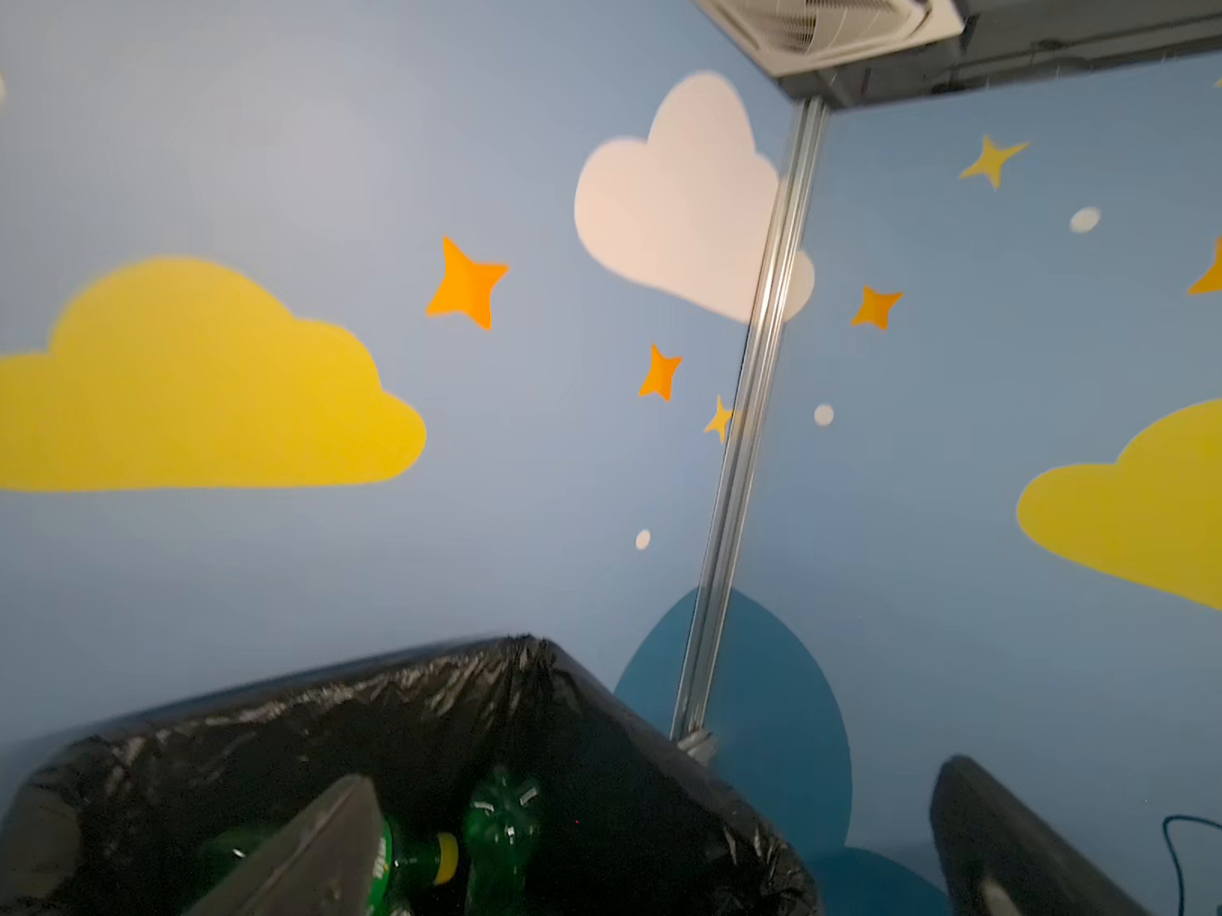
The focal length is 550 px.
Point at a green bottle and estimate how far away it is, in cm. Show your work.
Location: (503, 816)
Edge pixels: (463, 840), (537, 843)
Size in pixels = sqrt((537 - 463)^2 + (843 - 840)^2) = 74 px
Physical size: about 5.2 cm
Distance = focal length * physical size / size in pixels = 550 * 5.2 / 74 = 38.6 cm
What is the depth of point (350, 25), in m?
0.312
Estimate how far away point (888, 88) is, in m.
0.627
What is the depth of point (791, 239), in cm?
69.3
